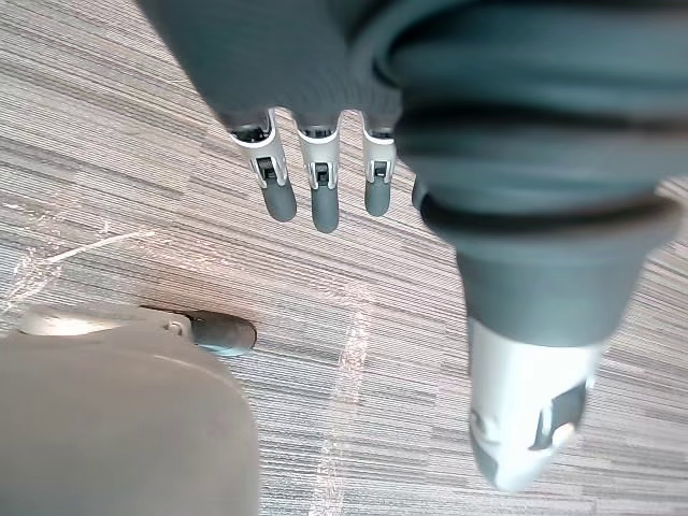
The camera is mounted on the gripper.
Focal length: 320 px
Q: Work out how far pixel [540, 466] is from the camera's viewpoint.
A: 3.8 inches
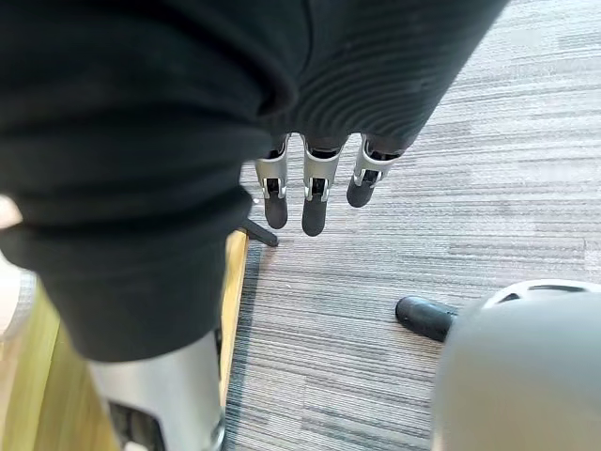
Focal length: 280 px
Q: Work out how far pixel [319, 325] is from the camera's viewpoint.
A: 22.8 inches
